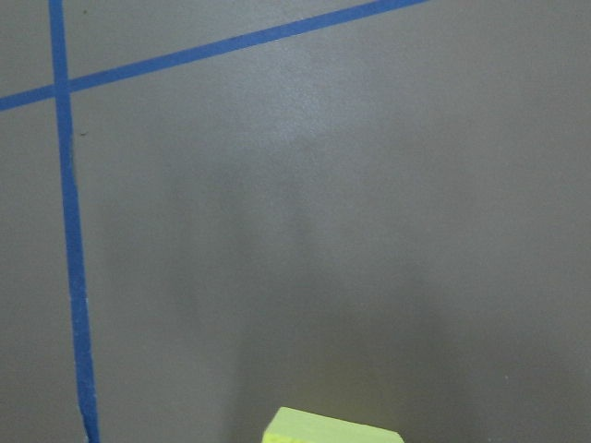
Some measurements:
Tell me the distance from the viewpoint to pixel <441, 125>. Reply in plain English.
Looks like 25.6 cm.
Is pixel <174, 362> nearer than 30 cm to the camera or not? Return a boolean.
True
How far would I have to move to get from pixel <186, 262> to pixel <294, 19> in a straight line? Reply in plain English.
About 17.3 cm.
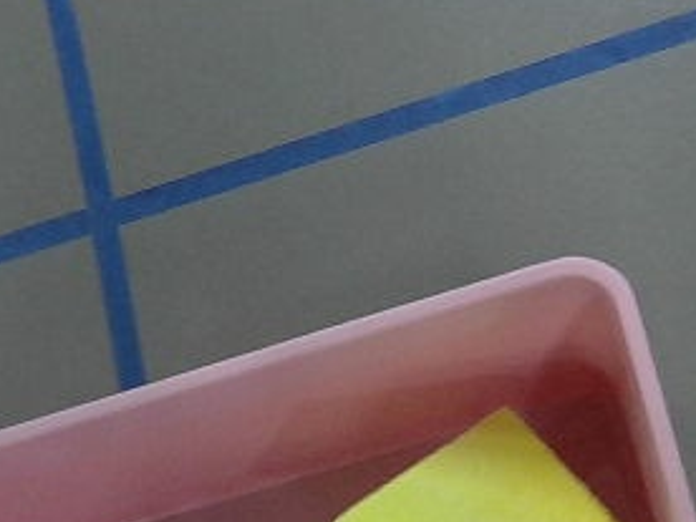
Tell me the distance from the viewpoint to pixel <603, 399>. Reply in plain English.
Looks like 35.0 cm.
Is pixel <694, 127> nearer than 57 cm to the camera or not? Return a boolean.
True
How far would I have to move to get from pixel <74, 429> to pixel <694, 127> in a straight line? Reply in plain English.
About 21.4 cm.
